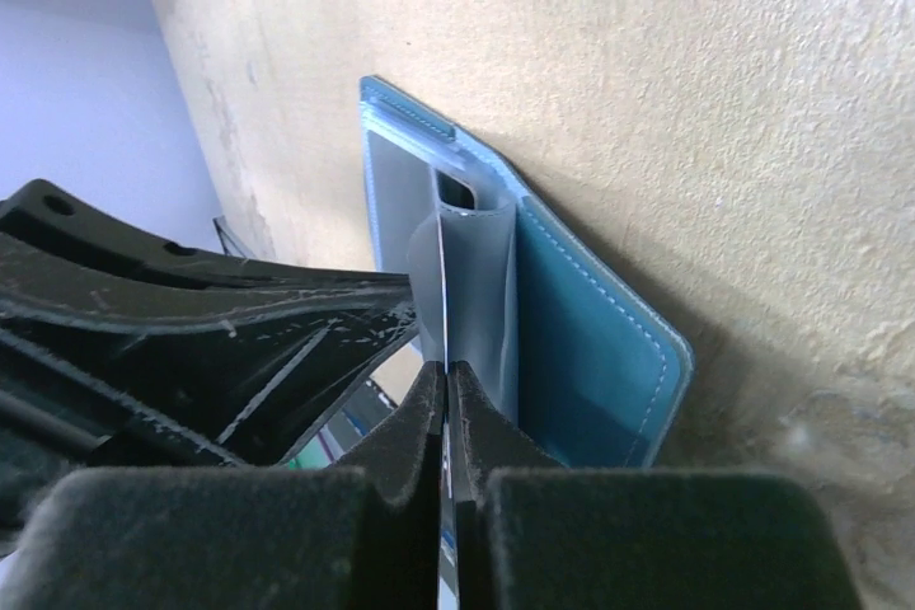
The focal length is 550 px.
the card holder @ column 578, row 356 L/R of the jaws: Right
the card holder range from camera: 5 inches
